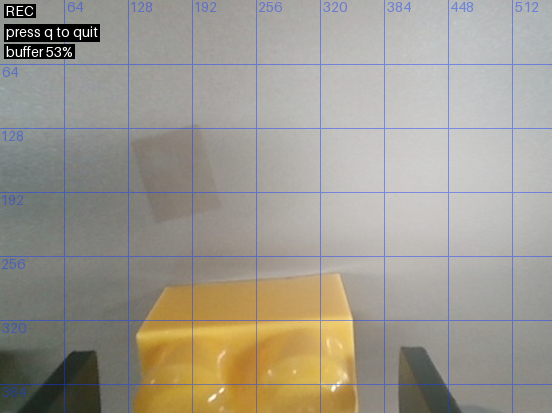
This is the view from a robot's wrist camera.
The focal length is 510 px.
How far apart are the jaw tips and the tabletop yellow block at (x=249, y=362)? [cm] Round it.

2 cm

